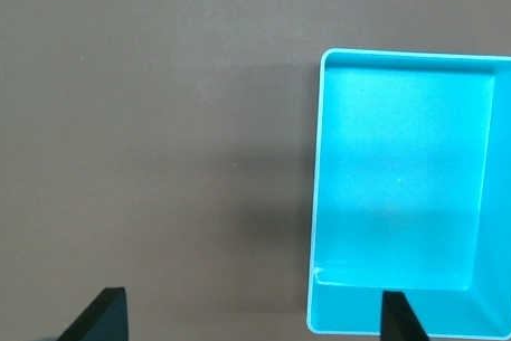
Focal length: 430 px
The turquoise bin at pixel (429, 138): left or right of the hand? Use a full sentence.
The turquoise bin at pixel (429, 138) lies to the gripper's right.

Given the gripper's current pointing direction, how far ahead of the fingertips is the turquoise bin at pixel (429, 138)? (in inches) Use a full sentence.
To be level with the turquoise bin at pixel (429, 138), the gripper must still advance 15.5 inches.

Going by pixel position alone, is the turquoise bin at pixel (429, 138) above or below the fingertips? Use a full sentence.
The turquoise bin at pixel (429, 138) appears above the fingertips in the picture.

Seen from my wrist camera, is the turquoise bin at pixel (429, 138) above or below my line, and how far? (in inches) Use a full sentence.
In the gripper's frame, the turquoise bin at pixel (429, 138) sits relative to its pointing line, up or down, at 0.9 inches up.

